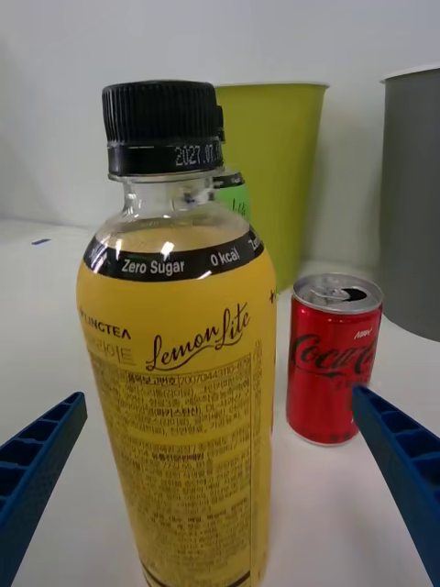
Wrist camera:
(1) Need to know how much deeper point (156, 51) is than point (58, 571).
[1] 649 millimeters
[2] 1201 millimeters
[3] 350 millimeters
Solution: 3
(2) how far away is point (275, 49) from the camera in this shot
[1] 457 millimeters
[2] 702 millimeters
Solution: 1
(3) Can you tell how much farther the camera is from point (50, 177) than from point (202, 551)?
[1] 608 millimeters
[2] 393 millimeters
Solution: 1
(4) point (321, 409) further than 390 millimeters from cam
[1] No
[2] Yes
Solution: 1
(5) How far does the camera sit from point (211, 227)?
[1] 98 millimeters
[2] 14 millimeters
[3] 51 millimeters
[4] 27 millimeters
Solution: 1
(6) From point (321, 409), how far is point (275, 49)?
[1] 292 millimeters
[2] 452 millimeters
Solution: 2
